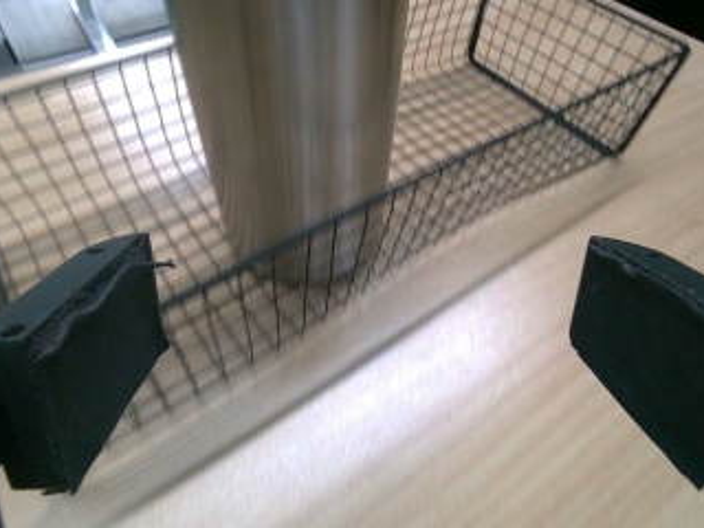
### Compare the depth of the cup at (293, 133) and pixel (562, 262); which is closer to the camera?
The cup at (293, 133)

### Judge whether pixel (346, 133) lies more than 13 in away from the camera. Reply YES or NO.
NO

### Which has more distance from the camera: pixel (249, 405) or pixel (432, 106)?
Pixel (432, 106)

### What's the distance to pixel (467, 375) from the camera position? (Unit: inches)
About 9.3 in

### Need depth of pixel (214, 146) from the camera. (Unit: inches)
About 7.9 in

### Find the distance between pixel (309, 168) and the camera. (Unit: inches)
About 7.6 in

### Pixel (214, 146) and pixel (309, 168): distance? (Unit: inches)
About 1.7 in

